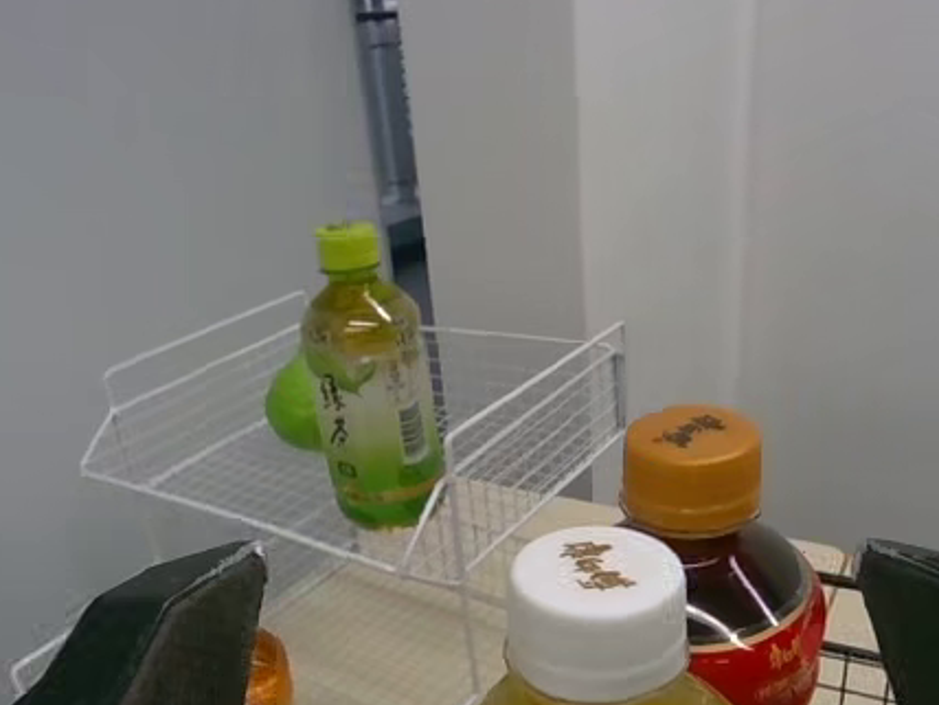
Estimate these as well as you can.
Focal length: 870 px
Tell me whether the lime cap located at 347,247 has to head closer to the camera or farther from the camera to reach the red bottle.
closer

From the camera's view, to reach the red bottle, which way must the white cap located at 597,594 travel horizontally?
right

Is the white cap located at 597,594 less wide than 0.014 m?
nope

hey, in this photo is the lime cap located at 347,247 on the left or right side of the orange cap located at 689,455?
left

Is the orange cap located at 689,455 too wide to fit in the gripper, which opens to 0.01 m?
yep

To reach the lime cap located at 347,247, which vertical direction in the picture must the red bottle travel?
up

